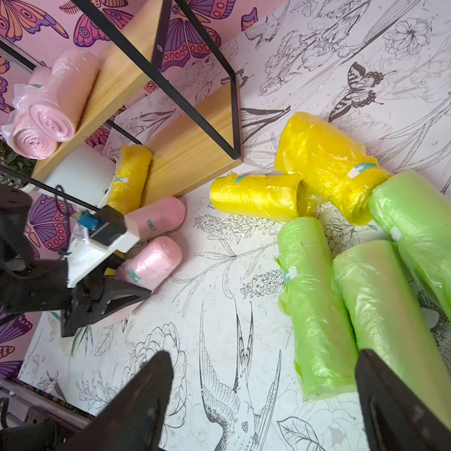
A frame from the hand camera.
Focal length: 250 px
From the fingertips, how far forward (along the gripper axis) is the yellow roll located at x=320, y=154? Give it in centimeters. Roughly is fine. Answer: 20 centimeters ahead.
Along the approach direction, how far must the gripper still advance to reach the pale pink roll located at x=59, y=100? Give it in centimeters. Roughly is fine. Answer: Looks like 28 centimeters.
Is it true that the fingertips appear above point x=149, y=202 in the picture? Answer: No.
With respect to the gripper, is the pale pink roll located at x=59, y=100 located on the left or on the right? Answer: My answer: left.
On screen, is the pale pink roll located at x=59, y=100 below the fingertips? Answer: No.
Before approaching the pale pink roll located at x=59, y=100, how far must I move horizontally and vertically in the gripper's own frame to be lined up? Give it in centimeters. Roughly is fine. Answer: It's 25 centimeters to the left and 7 centimeters up in the gripper's frame.
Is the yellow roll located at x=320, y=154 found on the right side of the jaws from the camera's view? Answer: yes
